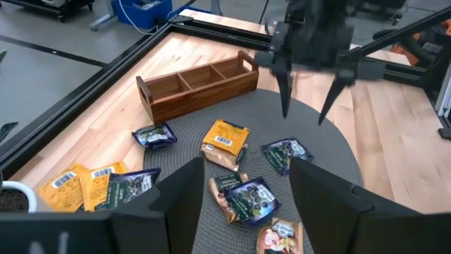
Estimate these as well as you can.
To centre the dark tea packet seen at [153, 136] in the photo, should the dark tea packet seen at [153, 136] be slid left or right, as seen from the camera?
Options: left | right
right

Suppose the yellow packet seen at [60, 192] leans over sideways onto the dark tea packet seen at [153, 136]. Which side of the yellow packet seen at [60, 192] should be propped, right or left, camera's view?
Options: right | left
right

